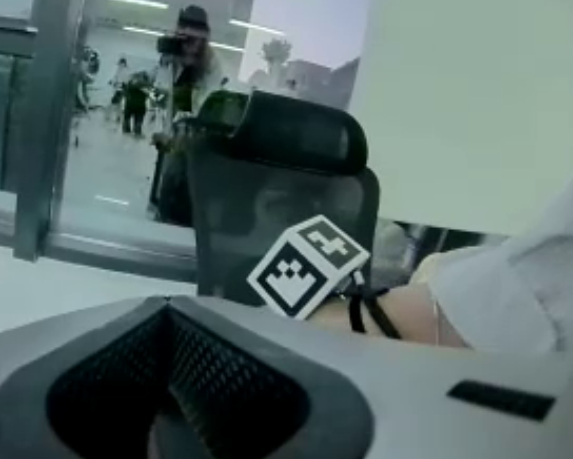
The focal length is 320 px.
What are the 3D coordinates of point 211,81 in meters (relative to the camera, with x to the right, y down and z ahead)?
(-0.196, -0.422, 0.829)

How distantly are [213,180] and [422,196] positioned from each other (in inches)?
29.48

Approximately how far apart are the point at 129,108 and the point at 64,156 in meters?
0.268

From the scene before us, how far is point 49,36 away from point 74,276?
725 millimetres

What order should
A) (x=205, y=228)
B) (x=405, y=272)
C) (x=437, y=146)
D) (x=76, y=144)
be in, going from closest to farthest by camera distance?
1. (x=205, y=228)
2. (x=76, y=144)
3. (x=437, y=146)
4. (x=405, y=272)

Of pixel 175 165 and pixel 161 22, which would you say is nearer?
pixel 161 22

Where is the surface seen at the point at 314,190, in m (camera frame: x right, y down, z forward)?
(0.072, -0.095, 0.822)

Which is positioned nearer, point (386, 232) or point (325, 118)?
point (325, 118)

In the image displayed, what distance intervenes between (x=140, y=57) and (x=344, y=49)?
0.618m

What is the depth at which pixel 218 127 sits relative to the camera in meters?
0.756

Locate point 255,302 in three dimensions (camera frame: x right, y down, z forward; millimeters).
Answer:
(-61, 158, 716)

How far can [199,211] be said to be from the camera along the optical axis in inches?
26.88

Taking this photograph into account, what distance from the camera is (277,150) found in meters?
0.749

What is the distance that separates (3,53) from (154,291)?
854 millimetres

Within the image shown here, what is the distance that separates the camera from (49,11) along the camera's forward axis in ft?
1.721

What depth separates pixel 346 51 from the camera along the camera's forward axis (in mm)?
901

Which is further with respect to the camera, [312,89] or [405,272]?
[405,272]

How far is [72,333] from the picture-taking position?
0.077 m

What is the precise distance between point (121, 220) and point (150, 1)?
69.7 centimetres

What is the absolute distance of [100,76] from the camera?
721 millimetres

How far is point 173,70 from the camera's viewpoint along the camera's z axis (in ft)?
2.570

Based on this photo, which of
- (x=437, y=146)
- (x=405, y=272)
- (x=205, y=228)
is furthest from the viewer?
(x=405, y=272)

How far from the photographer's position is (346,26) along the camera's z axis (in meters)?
0.870
